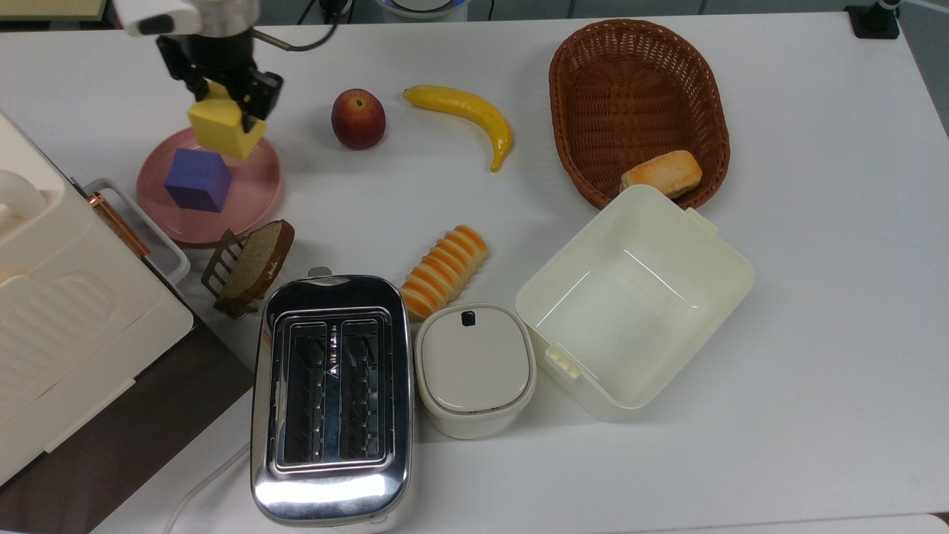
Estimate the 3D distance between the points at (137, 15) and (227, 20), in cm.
7.7
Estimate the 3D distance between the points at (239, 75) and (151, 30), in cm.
11.3
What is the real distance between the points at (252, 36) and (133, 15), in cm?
12.2
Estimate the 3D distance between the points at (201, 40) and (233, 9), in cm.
5.7
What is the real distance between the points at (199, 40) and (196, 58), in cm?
3.0
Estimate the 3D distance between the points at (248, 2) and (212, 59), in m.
0.080
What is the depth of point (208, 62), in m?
0.676
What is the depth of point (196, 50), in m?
0.664
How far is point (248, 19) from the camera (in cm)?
64.5
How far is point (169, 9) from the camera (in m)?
0.599
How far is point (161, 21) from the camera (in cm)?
60.8
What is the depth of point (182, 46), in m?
0.672
